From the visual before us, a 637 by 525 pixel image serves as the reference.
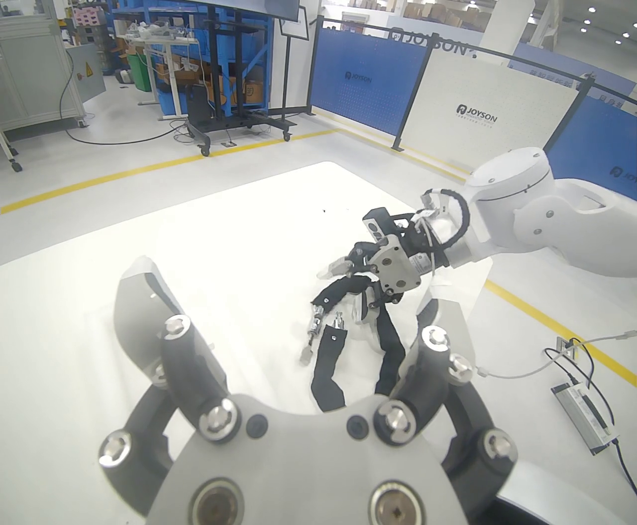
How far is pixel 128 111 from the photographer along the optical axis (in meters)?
2.872

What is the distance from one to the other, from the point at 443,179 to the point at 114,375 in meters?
3.080

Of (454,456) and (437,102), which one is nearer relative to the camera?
(454,456)

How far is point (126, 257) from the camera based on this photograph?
408 mm

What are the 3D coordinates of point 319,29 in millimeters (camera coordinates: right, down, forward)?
(129, -3071, 2960)

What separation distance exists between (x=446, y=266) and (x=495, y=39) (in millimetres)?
3797

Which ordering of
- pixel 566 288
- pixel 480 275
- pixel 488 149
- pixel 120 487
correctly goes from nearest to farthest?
pixel 120 487
pixel 480 275
pixel 566 288
pixel 488 149

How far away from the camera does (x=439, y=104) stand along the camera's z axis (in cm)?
250.1

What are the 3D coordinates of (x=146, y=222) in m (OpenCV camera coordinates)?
(-0.334, -0.082, 0.476)

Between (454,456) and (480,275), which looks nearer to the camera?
(454,456)

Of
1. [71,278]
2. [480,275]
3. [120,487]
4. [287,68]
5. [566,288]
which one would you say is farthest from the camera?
[287,68]

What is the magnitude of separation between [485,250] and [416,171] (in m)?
2.771

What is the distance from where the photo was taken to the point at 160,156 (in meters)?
2.077

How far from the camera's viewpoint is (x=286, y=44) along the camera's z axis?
8.375 feet

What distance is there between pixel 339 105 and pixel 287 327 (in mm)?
3757

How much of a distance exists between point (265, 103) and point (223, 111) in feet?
1.810

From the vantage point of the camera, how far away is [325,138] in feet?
9.696

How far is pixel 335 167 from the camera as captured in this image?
32.16 inches

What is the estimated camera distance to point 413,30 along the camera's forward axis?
2.589 m

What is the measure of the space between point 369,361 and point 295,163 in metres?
2.282

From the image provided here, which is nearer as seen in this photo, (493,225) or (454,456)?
(454,456)

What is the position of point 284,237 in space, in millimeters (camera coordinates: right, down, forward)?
(-54, -54, 519)

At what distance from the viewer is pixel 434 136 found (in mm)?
2694
